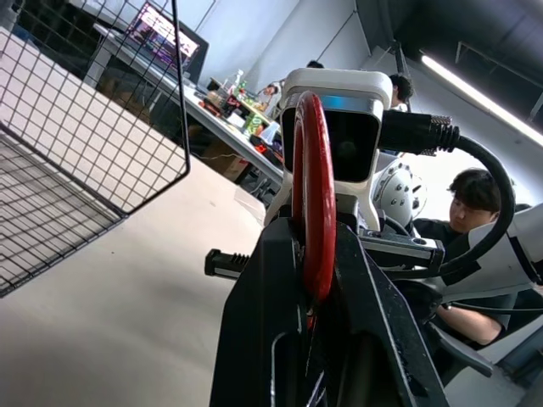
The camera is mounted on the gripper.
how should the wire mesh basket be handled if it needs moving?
grip it gently by its rim and lift it slowly so the thin wires don't bend or snag.
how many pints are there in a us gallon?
there are 8 pints in a us gallon.
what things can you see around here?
wire basket, table, monitor, robot arm parts, red curved object, people
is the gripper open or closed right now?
mostly closed, holding something
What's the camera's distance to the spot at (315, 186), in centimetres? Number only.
6.3
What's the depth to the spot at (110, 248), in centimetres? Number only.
25.9
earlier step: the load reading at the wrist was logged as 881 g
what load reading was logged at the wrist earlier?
881 g
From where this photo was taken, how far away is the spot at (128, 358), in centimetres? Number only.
18.9
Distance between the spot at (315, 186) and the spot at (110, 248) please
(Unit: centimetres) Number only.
24.0
